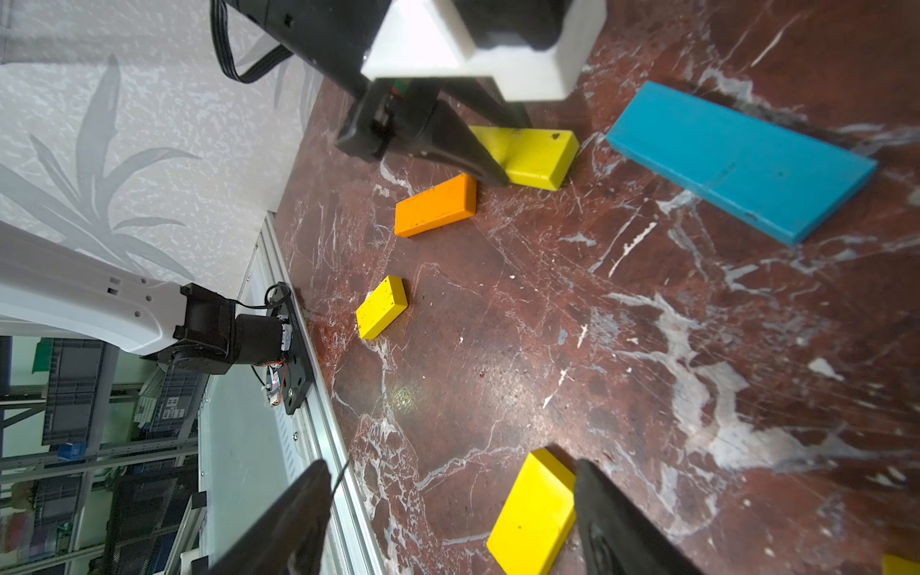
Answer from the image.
- gripper aperture needed for the orange block near x=445, y=204?
A: 3 cm B: 7 cm
- A
